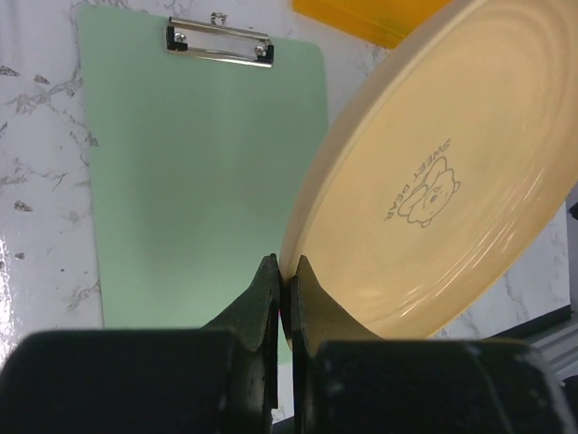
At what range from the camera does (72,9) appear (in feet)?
0.874

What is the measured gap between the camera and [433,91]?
13.6 cm

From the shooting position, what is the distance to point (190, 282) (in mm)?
304

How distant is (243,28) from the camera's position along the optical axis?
0.333 meters

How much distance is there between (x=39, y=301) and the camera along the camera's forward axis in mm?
254

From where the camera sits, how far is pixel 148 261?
0.288 meters

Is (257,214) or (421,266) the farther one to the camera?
(257,214)

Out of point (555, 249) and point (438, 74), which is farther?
point (555, 249)

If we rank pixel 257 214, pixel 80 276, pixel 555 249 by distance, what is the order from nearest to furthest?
pixel 80 276
pixel 257 214
pixel 555 249

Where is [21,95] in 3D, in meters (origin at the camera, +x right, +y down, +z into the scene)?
(-0.184, -0.084, 0.251)

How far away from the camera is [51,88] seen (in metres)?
0.260

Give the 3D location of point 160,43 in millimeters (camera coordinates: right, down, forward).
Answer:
(-103, -139, 294)

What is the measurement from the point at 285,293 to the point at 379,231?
0.281 feet

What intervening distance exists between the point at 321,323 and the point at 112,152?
0.251 m

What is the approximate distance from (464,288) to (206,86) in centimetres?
25.3

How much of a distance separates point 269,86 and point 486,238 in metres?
0.227

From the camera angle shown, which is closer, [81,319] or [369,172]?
[369,172]

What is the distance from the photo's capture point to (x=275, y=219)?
34.4 centimetres

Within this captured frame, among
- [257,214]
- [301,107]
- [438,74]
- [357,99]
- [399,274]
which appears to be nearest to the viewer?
[357,99]

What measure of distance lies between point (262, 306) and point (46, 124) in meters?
0.250

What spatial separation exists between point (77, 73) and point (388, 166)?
24.4 centimetres

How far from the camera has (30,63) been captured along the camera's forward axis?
0.833 ft

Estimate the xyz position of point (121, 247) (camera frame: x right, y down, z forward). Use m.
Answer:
(-0.127, 0.024, 0.279)
